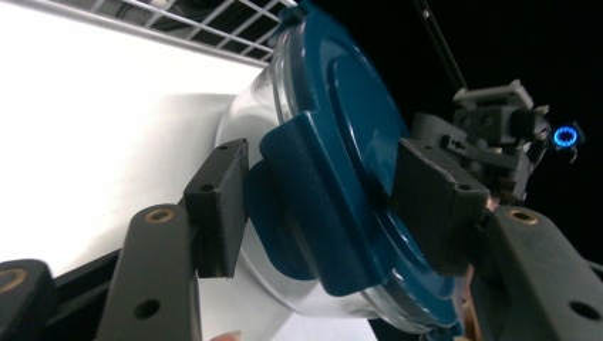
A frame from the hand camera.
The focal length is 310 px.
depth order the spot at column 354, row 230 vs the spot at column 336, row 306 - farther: The spot at column 336, row 306.
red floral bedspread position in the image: Not in view.
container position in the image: column 334, row 142
